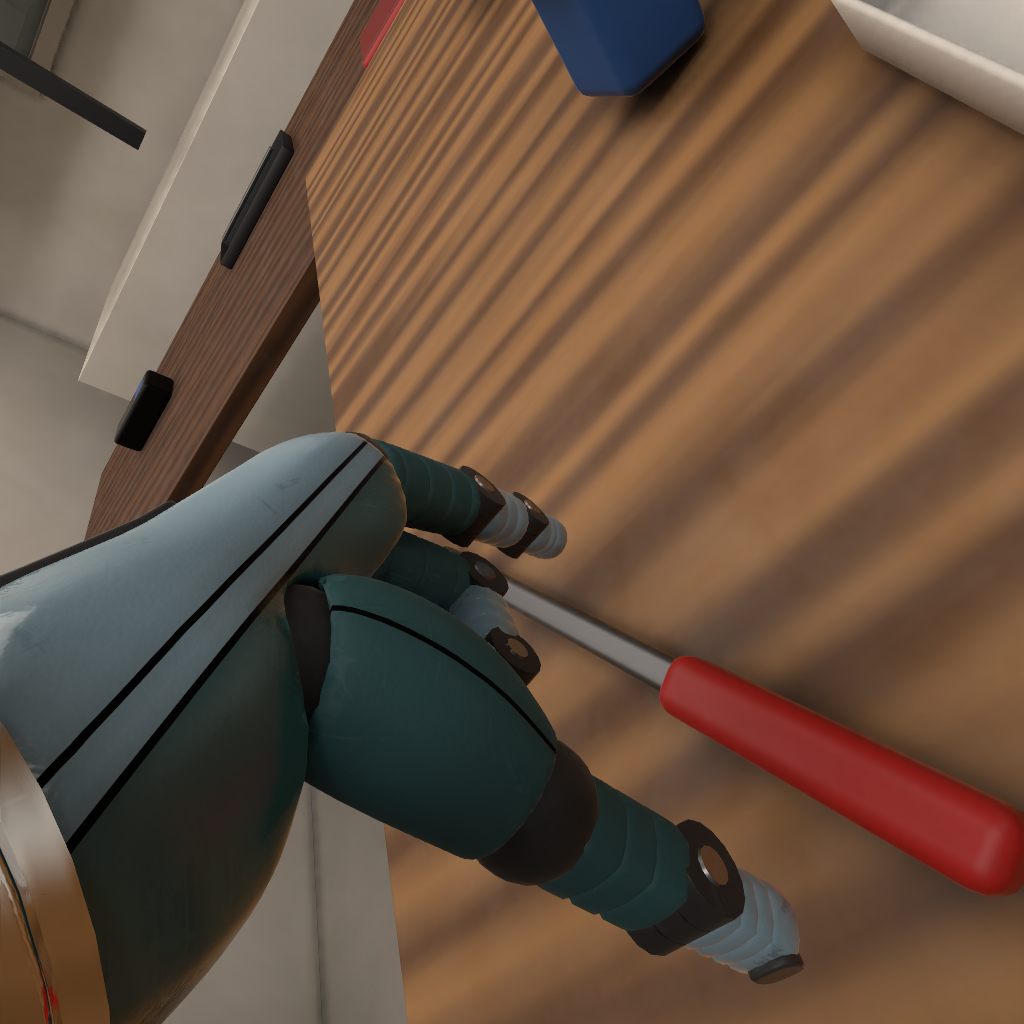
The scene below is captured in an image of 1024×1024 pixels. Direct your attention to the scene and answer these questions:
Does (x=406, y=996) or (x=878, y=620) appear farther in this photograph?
(x=406, y=996)

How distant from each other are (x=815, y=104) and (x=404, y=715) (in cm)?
27.6

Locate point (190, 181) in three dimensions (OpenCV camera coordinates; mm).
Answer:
(-892, -917, 1959)

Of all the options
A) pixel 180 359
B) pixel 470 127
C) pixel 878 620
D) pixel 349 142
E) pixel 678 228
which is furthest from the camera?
pixel 180 359

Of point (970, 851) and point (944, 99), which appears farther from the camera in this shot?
point (944, 99)

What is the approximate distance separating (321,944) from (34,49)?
281.6cm

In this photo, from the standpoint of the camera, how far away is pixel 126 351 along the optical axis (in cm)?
223.1

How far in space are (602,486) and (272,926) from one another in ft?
6.55

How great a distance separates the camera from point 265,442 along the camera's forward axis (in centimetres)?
258.0

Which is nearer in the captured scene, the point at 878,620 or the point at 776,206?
the point at 878,620

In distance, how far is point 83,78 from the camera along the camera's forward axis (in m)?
2.35

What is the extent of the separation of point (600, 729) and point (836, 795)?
92 millimetres

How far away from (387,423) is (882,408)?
1.041 feet

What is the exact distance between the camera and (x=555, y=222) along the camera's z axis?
37.5cm

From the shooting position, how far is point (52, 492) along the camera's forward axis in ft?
7.65

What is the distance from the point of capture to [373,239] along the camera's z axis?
1.996ft

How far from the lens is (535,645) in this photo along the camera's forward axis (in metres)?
0.28

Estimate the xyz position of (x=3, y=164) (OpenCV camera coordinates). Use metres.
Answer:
(-1.762, -1.204, 2.447)

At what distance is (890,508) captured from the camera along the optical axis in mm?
186

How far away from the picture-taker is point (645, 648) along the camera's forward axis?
0.22m

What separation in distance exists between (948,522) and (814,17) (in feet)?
0.71

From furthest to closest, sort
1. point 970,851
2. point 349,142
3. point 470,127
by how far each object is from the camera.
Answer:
point 349,142
point 470,127
point 970,851

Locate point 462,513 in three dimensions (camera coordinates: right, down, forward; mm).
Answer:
(-10, 0, 146)
